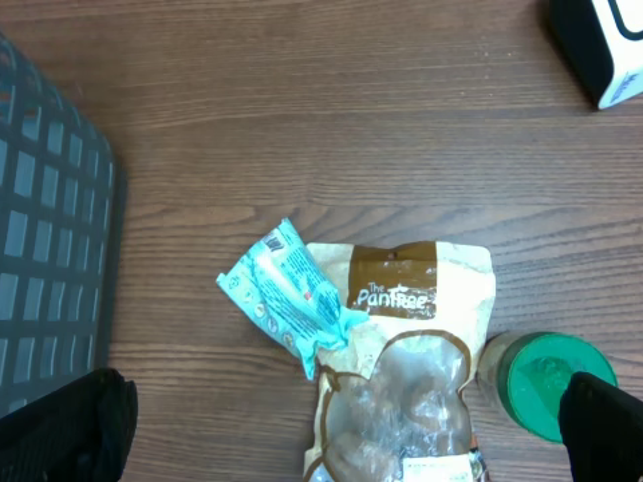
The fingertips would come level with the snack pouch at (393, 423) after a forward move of 0.152 m.
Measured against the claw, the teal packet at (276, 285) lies left.
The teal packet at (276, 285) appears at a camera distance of 0.335 m.
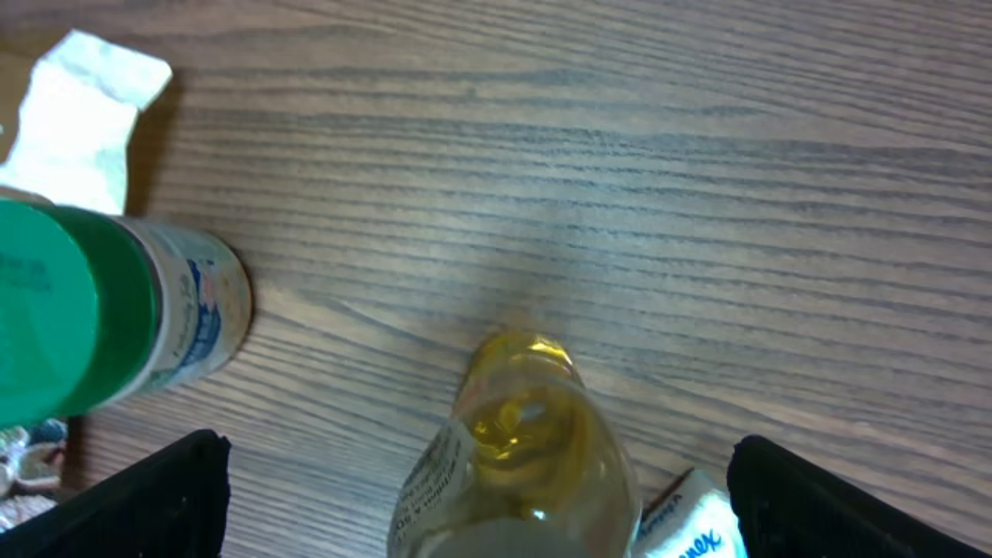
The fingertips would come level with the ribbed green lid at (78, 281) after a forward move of 0.052 m.
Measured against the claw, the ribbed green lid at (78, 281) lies left.
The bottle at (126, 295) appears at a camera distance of 0.147 m.
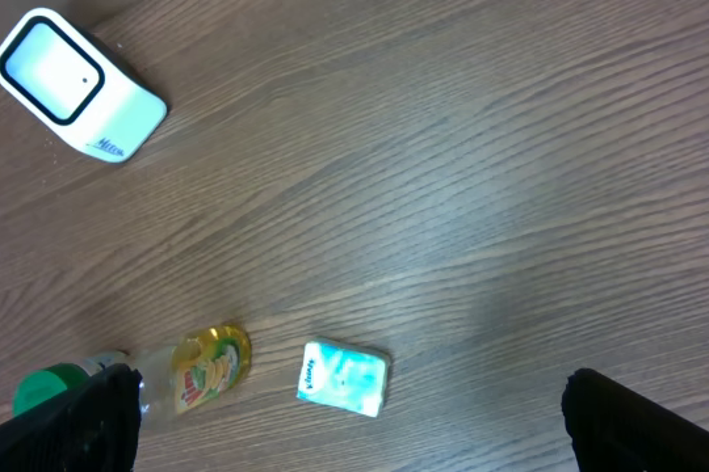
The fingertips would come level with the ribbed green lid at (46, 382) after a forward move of 0.209 m.
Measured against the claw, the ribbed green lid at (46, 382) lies left.
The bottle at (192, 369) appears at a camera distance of 0.330 m.
